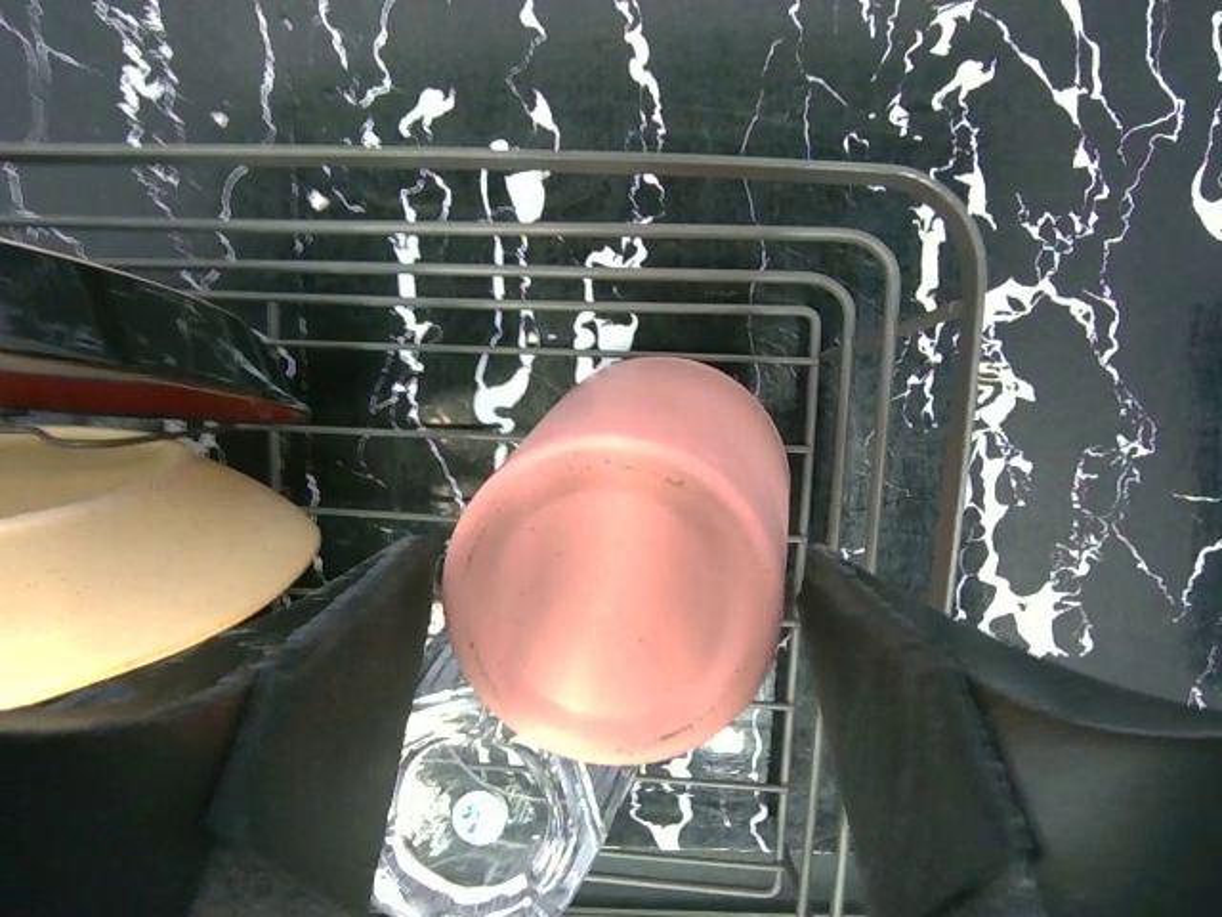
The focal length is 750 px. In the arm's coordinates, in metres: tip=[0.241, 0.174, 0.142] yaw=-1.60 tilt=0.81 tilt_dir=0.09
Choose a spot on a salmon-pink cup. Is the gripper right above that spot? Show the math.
Salmon-pink cup: pixel (613, 581)
Where the gripper would land: (609, 564)
Error right in the image ≈ 0.003 m
Error up in the image ≈ 0.002 m
Image right, in the arm's axes = (cos(yaw), sin(yaw)) = (cos(-1.60), sin(-1.60)) = (-0.029, -1.000)
Image up, in the arm's axes = (-sin(yaw), cos(yaw)) = (1.000, -0.029)
Move = error right × image right + error up × image up = 0.003 × (-0.029, -1.000) + 0.002 × (1.000, -0.029) = (0.002, -0.003) m
New position = tip + move = (0.241, 0.174) + (0.002, -0.003) = (0.243, 0.171) m
Distance to move = √(0.002² + (-0.003)²) = 0.004 m
Lined up (within 0.02 m)? 0.004 < 0.02, so yes
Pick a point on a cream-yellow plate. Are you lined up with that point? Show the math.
Cream-yellow plate: pixel (142, 549)
Where the gripper would land: (609, 564)
Error right in the image ≈ -0.110 m
Error up in the image ≈ 0.000 m
Image right, in the arm's axes = (cos(yaw), sin(yaw)) = (cos(-1.60), sin(-1.60)) = (-0.029, -1.000)
Image up, in the arm's axes = (-sin(yaw), cos(yaw)) = (1.000, -0.029)
Move = error right × image right + error up × image up = -0.110 × (-0.029, -1.000) + 0.000 × (1.000, -0.029) = (0.003, 0.110) m
New position = tip + move = (0.241, 0.174) + (0.003, 0.110) = (0.244, 0.284) m
Distance to move = √(0.003² + 0.110²) = 0.110 m
Lined up (within 0.02 m)? 0.110 ≥ 0.02, so no
